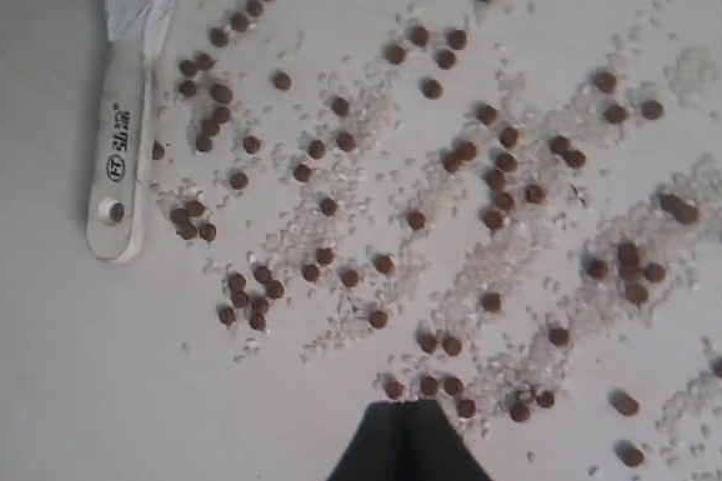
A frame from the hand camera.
> Planning a pinch grasp on the handle: how wide is it?
1. 0.159 metres 2. 0.084 metres 3. 0.024 metres 4. 0.045 metres
3
> Guess the length of the handle.
1. 0.011 metres 2. 0.023 metres 3. 0.101 metres 4. 0.049 metres
3
